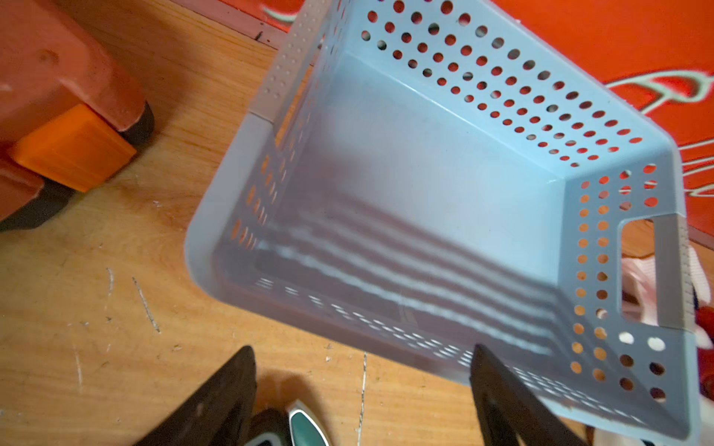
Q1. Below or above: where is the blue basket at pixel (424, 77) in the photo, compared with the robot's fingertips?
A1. above

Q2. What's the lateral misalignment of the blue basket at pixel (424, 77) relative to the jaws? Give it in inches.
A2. right by 2.2 in

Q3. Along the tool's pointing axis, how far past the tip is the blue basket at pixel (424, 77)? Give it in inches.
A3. ~7.1 in

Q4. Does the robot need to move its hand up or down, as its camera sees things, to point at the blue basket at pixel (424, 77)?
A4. up

